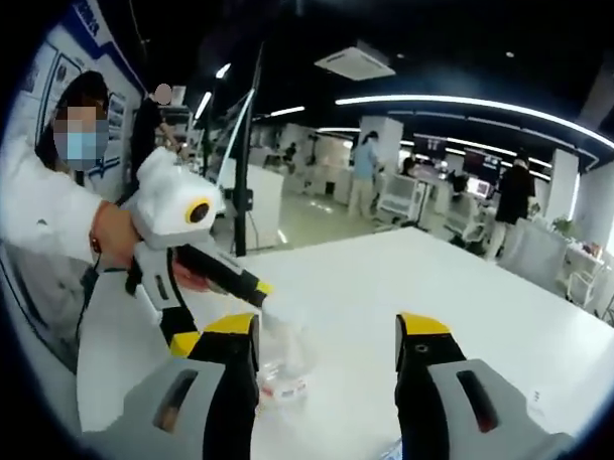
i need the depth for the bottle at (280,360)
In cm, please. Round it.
Looks like 14 cm.
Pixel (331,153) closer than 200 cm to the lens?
No.
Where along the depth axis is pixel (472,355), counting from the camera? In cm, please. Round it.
Looks like 25 cm.
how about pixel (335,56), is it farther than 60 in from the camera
Yes.
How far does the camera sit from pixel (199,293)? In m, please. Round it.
About 0.37 m.
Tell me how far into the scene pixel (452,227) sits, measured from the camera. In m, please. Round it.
Around 2.25 m.
